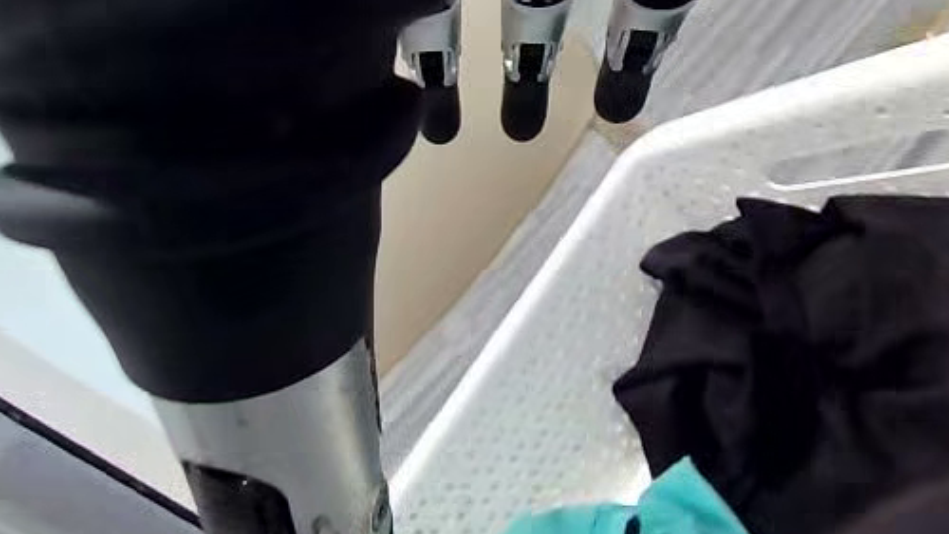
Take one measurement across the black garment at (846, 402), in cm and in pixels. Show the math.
Physical size ≈ 12.2 cm
Opposite edges: (846, 198), (846, 519)
Size in the image = 519 - 198 = 321 px
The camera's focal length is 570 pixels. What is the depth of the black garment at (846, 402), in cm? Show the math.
Depth = focal length · physical size / size in the image = 570 · 12.2 / 321 = 21.7 cm
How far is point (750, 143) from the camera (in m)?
0.26
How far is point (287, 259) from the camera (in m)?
0.06
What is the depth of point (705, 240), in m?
0.29
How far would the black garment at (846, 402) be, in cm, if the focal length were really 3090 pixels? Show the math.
Depth = focal length · physical size / size in the image = 3090 · 12.2 / 321 = 117.4 cm
